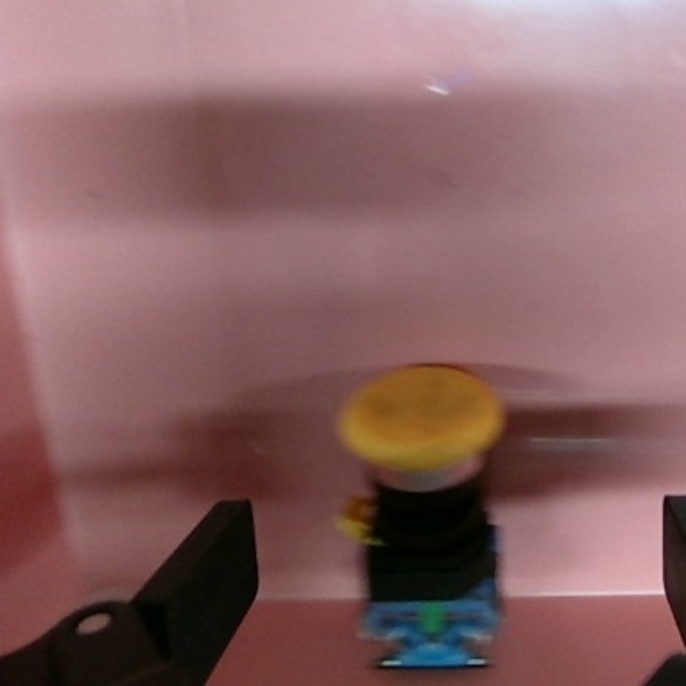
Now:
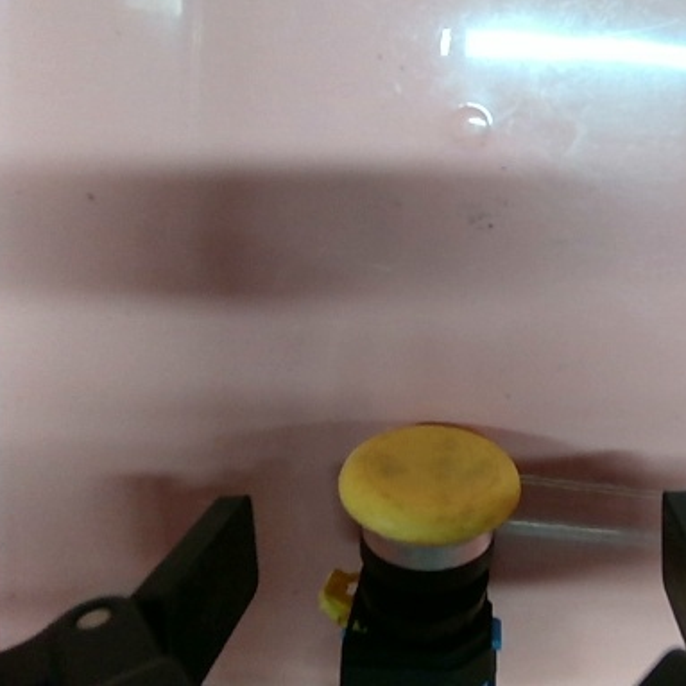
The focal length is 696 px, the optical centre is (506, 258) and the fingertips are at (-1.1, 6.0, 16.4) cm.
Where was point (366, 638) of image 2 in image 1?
[383, 546]
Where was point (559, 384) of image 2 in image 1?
[537, 315]
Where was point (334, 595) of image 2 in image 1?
[349, 517]
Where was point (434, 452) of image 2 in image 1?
[423, 391]
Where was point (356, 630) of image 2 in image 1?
[374, 540]
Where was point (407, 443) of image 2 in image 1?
[399, 385]
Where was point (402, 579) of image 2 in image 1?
[403, 500]
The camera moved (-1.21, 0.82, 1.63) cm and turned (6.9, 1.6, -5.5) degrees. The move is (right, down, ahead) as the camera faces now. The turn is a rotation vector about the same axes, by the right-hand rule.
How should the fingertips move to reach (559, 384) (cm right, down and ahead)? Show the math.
In image 1: (537, 315)
Lens distortion: small
With the camera's turn undone = (537, 315) rotated by (-6.9, -1.6, 5.5) degrees = (508, 402)
Parallax in x = 508 - 559 = -51 px
Pixels from centre = 508 - 506 = 2 px
Depth = (focal length * move right - pixels from centre * move ahead) / parallax = (696 * (-1.21) - 2 * 1.63) / (-51) = (-842.16 - 3.26) / (-51) = -845.42 / (-51) = 16.6 cm
Right of the camera = (x - centre x) * depth / focal length = (559 - 506) * 16.6 / 696 = 1.3 cm
Down from the camera = (y - centre y) * depth / focal length = (384 - 258) * 16.6 / 696 = 3.0 cm
Offset = (right, down, depth) - fingertips = (1.3, 3.0, 16.6) - (-1.1, 6.0, 16.4) = (2.4, -3.0, 0.2) cm
Would the fingertips close on that exact spot? no
